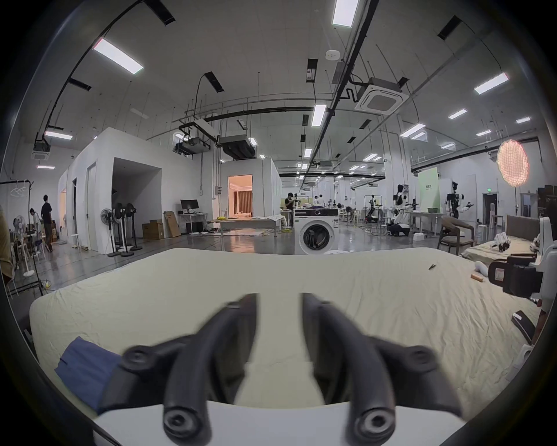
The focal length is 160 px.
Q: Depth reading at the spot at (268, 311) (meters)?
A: 0.42
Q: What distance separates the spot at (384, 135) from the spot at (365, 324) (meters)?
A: 8.42
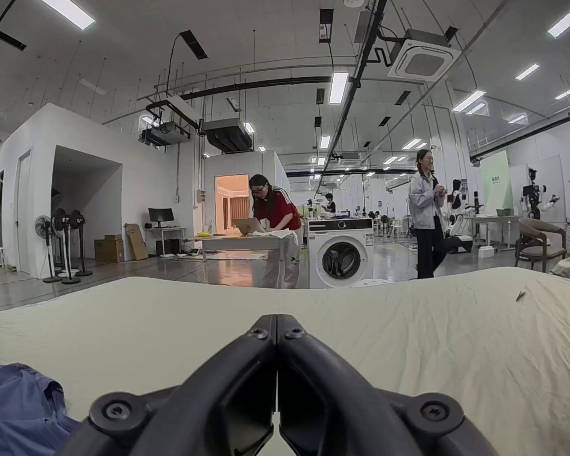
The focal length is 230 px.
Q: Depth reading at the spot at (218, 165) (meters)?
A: 7.10
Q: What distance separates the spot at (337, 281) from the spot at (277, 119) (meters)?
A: 7.96
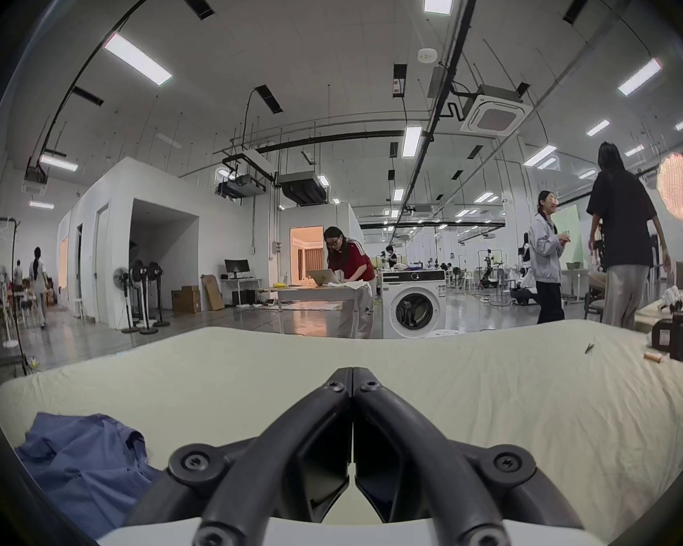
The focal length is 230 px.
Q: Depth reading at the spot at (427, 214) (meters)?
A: 7.92
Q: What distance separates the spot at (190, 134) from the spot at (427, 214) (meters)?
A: 8.80
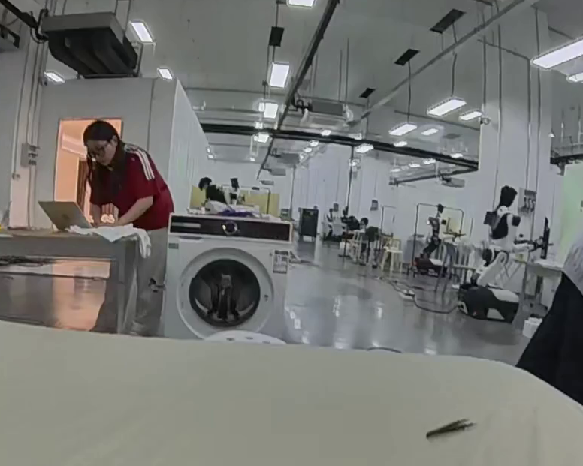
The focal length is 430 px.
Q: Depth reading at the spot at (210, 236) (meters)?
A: 2.01
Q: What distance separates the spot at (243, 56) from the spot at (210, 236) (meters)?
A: 7.70
